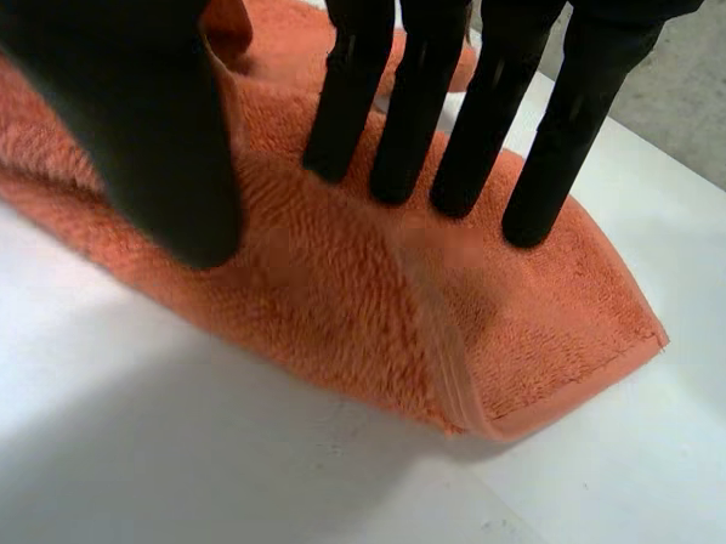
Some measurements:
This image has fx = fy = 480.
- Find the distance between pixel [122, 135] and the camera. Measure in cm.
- 6.4 cm
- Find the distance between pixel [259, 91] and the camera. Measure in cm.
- 17.1 cm
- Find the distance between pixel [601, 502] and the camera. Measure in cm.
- 14.4 cm
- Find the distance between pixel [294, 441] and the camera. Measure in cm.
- 12.1 cm
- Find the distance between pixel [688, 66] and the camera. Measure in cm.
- 49.2 cm
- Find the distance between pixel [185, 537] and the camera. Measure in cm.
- 10.2 cm
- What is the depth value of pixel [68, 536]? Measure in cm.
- 9.5 cm
